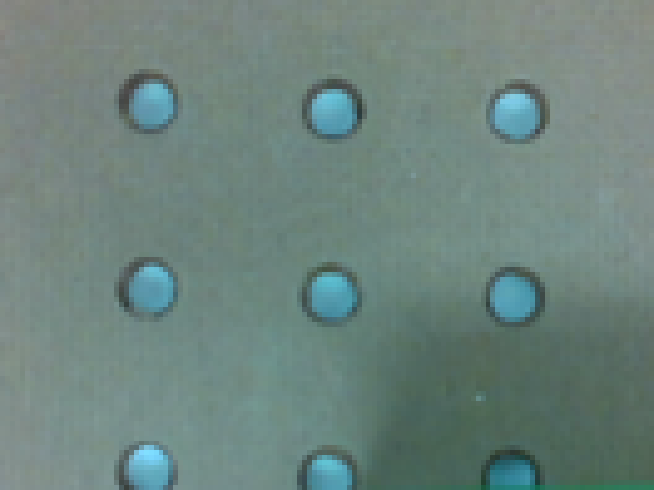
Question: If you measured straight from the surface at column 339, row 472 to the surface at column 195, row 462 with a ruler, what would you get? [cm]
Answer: 2.0 cm

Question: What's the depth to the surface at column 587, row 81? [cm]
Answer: 21.0 cm

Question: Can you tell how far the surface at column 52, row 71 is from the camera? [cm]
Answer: 20.8 cm

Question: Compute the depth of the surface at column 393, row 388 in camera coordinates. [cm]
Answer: 20.8 cm

